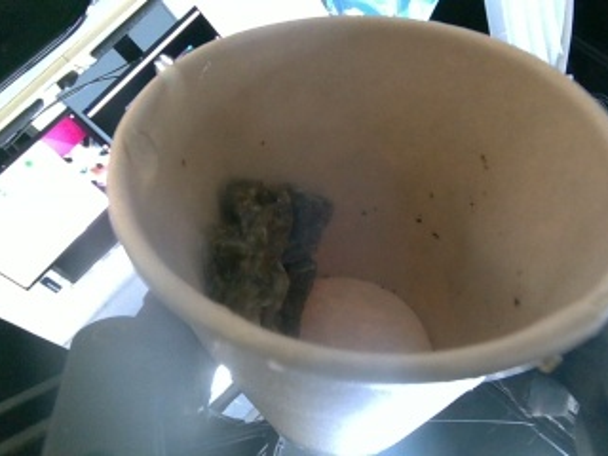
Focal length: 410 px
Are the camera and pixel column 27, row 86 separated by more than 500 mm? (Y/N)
Y
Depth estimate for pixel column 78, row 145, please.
146.4 cm
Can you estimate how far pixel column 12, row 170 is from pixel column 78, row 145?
21.9 cm
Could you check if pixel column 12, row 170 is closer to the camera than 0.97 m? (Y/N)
N
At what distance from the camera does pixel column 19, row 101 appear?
121.5 cm
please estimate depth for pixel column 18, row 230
146.8 cm
